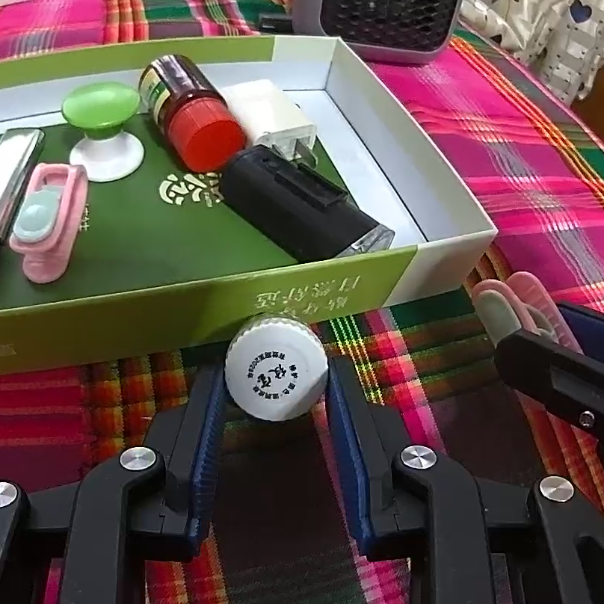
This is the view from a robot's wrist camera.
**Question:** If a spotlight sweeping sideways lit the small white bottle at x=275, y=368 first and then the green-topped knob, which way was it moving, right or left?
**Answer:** left

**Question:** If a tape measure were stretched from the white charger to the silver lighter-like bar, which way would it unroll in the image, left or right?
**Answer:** left

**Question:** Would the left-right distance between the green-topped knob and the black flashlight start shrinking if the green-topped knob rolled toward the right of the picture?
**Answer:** yes

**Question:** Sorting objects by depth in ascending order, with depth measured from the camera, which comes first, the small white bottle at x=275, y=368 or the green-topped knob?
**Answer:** the small white bottle

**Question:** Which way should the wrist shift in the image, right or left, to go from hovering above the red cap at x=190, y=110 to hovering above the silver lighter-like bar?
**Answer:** left

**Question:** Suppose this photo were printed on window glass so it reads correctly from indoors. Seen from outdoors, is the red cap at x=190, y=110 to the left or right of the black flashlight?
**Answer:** right

